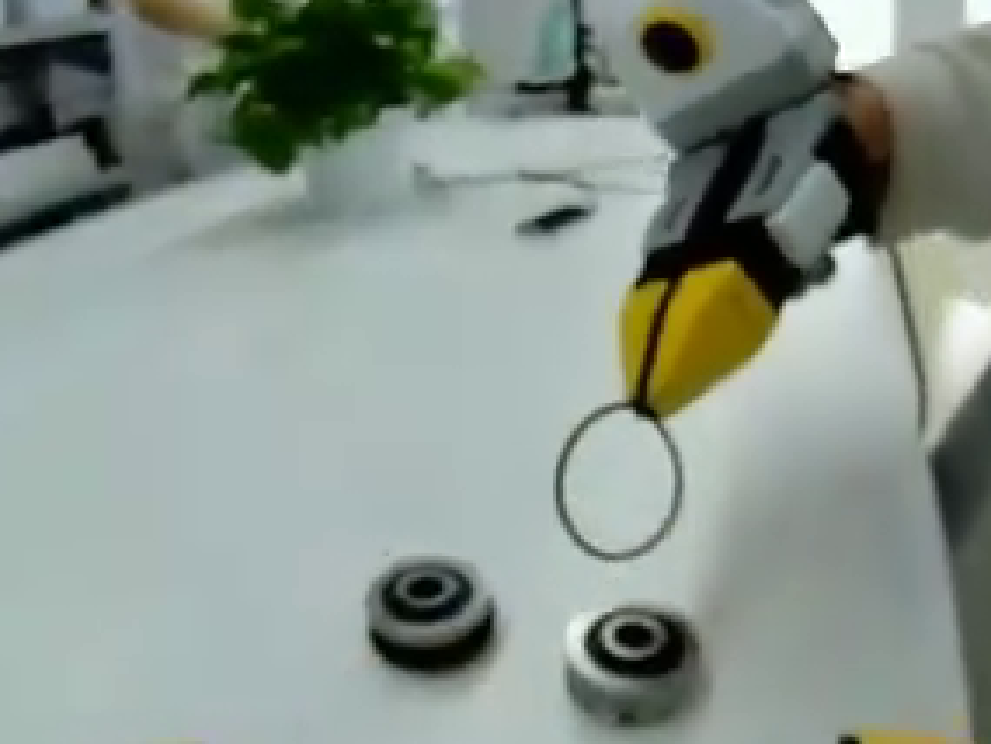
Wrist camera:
**Question:** After flipping this image so left swaps with right, is the plant on the right or left?
**Answer:** Right.

**Question:** With the camera held level facing south, which way from centre lies the plant, west or east?
**Answer:** East.

